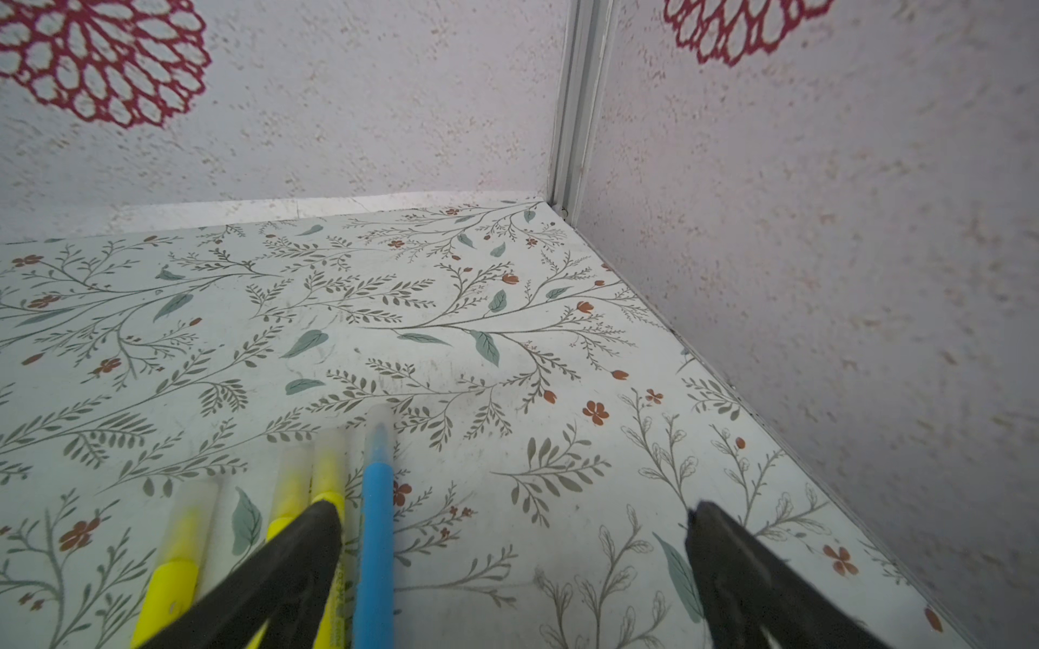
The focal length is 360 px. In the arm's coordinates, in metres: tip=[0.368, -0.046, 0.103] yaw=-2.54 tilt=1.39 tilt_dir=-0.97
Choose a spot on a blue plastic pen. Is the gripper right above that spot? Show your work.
Blue plastic pen: pixel (373, 611)
Spot straight below the gripper: (507, 639)
Error right in the image ~ -0.054 m
Error up in the image ~ 0.004 m
Image right, in the arm's axes = (cos(yaw), sin(yaw)) = (cos(-2.54), sin(-2.54)) = (-0.824, -0.566)
Image up, in the arm's axes = (-sin(yaw), cos(yaw)) = (0.566, -0.824)
Move = error right * image right + error up * image up = -0.054 * (-0.824, -0.566) + 0.004 * (0.566, -0.824) = (0.047, 0.027) m
Goal = tip + move = (0.368, -0.046) + (0.047, 0.027) = (0.415, -0.019) m
Length of the move = sqrt(0.047**2 + 0.027**2) = 0.054 m
Lined up (within 0.02 m)? 0.054 >= 0.02, so no
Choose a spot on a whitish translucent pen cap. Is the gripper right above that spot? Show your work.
Whitish translucent pen cap: pixel (380, 438)
Spot straight below the gripper: (507, 639)
Error right in the image ~ -0.073 m
Error up in the image ~ 0.077 m
Image right, in the arm's axes = (cos(yaw), sin(yaw)) = (cos(-2.54), sin(-2.54)) = (-0.824, -0.566)
Image up, in the arm's axes = (-sin(yaw), cos(yaw)) = (0.566, -0.824)
Move = error right * image right + error up * image up = -0.073 * (-0.824, -0.566) + 0.077 * (0.566, -0.824) = (0.104, -0.022) m
Goal = tip + move = (0.368, -0.046) + (0.104, -0.022) = (0.472, -0.068) m
Length of the move = sqrt(0.104**2 + (-0.022)**2) = 0.106 m
Lined up (within 0.02 m)? 0.106 >= 0.02, so no
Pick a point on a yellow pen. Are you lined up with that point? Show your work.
Yellow pen: pixel (178, 560)
Spot straight below the gripper: (507, 639)
Error right in the image ~ -0.140 m
Error up in the image ~ 0.019 m
Image right, in the arm's axes = (cos(yaw), sin(yaw)) = (cos(-2.54), sin(-2.54)) = (-0.824, -0.566)
Image up, in the arm's axes = (-sin(yaw), cos(yaw)) = (0.566, -0.824)
Move = error right * image right + error up * image up = -0.140 * (-0.824, -0.566) + 0.019 * (0.566, -0.824) = (0.126, 0.064) m
Goal = tip + move = (0.368, -0.046) + (0.126, 0.064) = (0.494, 0.018) m
Length of the move = sqrt(0.126**2 + 0.064**2) = 0.141 m
Lined up (within 0.02 m)? 0.141 >= 0.02, so no
